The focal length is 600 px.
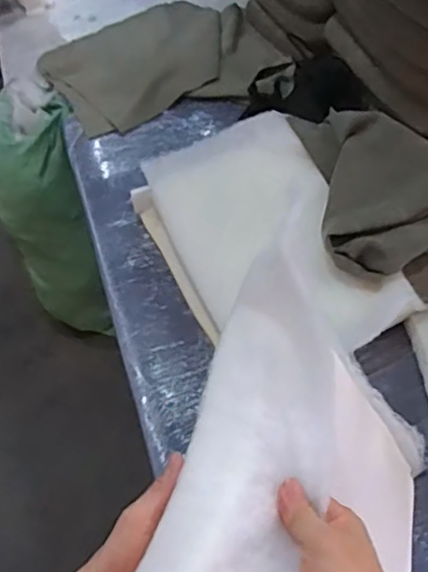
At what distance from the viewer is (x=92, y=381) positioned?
1770mm

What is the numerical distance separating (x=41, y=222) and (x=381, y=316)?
0.956 m

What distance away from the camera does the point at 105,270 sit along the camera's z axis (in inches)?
44.75

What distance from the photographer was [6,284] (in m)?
1.916

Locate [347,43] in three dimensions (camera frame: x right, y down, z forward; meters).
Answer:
(0.274, -0.495, 1.253)

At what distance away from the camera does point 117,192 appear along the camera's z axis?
1.279m

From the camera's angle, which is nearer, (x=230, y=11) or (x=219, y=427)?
(x=219, y=427)

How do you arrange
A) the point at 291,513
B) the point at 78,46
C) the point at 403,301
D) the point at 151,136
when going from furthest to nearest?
the point at 78,46, the point at 151,136, the point at 403,301, the point at 291,513

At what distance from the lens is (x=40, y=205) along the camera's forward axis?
58.78 inches

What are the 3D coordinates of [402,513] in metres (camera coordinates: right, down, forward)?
(0.239, 0.288, 0.749)

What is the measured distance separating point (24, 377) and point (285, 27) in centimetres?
119.4

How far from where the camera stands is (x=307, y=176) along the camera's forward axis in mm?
1081

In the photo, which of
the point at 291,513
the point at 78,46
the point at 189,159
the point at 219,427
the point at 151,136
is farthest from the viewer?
the point at 78,46

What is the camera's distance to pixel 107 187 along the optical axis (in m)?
1.301

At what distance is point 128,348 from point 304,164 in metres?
0.457

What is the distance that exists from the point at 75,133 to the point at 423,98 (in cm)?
77.5

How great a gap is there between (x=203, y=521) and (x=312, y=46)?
1176mm

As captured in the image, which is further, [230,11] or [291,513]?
[230,11]

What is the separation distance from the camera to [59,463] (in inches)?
66.43

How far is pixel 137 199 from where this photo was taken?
3.852 ft

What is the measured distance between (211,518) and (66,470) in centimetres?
134.0

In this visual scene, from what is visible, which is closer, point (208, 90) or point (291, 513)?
point (291, 513)

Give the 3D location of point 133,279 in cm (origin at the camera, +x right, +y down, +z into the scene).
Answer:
(-15.1, -1.1, 112.3)
